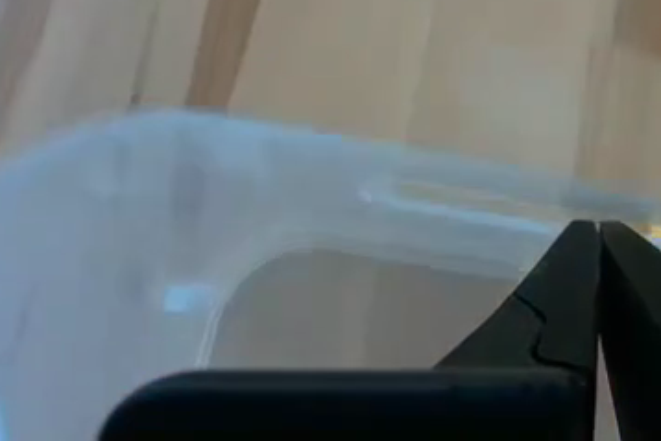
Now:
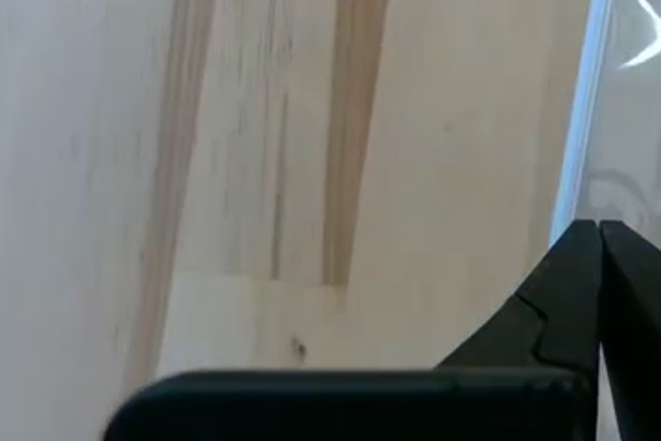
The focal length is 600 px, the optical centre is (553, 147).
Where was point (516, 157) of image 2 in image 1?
[389, 95]
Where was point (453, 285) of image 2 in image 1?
[307, 214]
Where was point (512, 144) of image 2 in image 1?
[387, 82]
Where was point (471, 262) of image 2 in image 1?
[330, 193]
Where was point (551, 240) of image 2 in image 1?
[416, 179]
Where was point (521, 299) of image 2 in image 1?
on the gripper
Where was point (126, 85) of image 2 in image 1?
out of view
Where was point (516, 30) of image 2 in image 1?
out of view
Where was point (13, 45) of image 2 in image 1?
out of view
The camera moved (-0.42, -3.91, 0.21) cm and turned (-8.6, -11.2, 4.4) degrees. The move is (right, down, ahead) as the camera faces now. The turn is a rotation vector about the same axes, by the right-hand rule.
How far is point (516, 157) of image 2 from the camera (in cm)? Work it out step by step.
Match in image 1: (389, 95)
Lens distortion: small
Without the rotation = (389, 95) rotated by (8.6, 11.2, -4.4) degrees = (501, 14)
Disparity in y = 14 - 157 = -143 px
Pixels from centre = 14 - 147 = -133 px
Depth = (focal length × move down - pixels from centre × move ahead) / disparity = (600 × (-3.91) - (-133) × 0.21) / (-143) = (-2346 - (-27.93)) / (-143) = -2318.07 / (-143) = 16.2 cm
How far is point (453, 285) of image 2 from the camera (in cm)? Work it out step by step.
Match in image 1: (307, 214)
Lens distortion: small
Without the rotation = (307, 214) rotated by (8.6, 11.2, -4.4) degrees = (439, 135)
Disparity in y = 135 - 285 = -150 px
Pixels from centre = 135 - 147 = -12 px
Depth = (focal length × move down - pixels from centre × move ahead) / disparity = (600 × (-3.91) - (-12) × 0.21) / (-150) = (-2346 - (-2.52)) / (-150) = -2343.48 / (-150) = 15.6 cm
